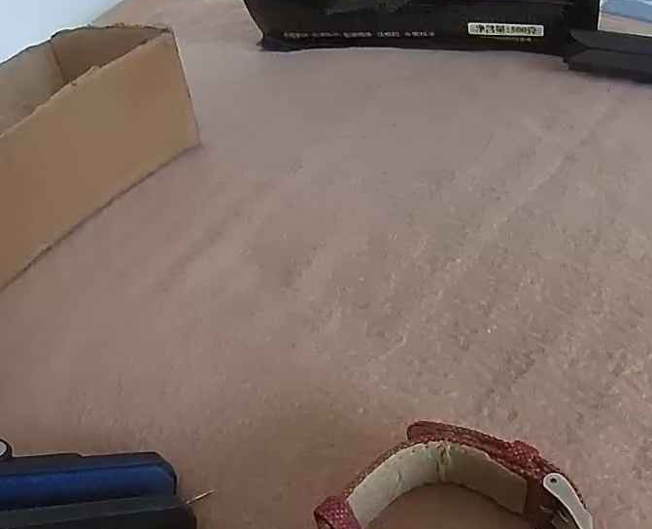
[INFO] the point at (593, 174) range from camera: 23 centimeters.
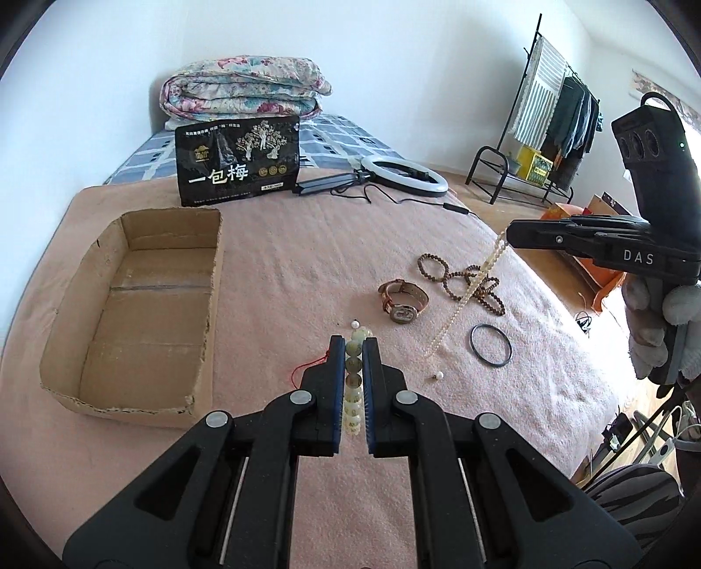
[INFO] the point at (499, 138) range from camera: 198 centimeters.
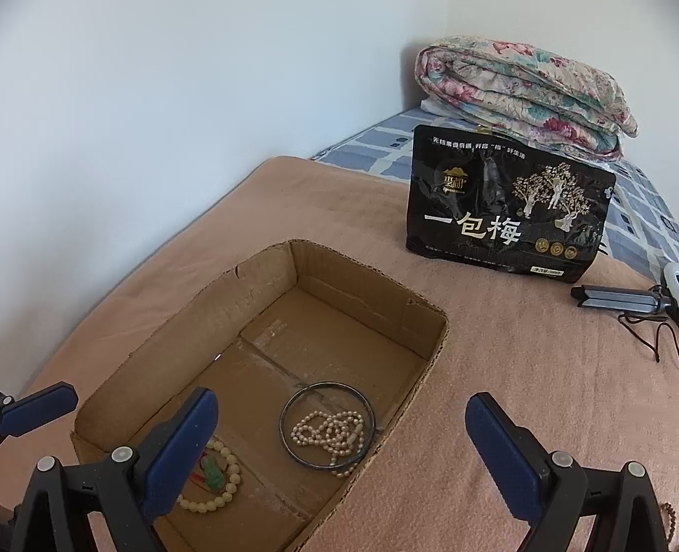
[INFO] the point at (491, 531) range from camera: 14 centimeters.
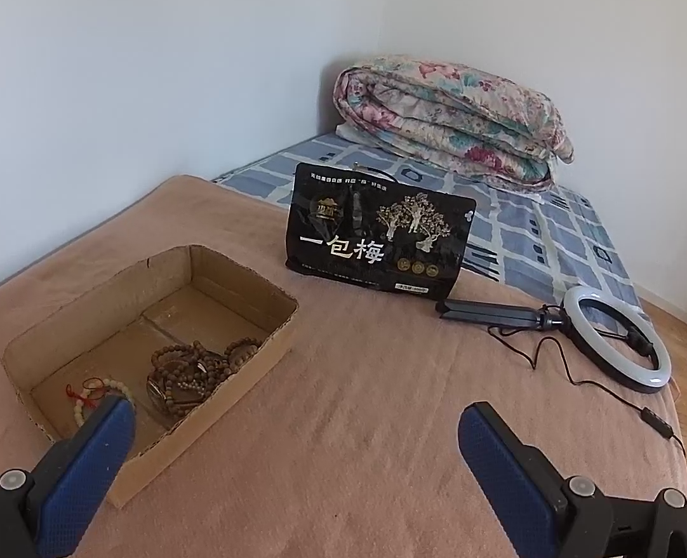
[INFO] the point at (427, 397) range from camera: 40 centimeters.
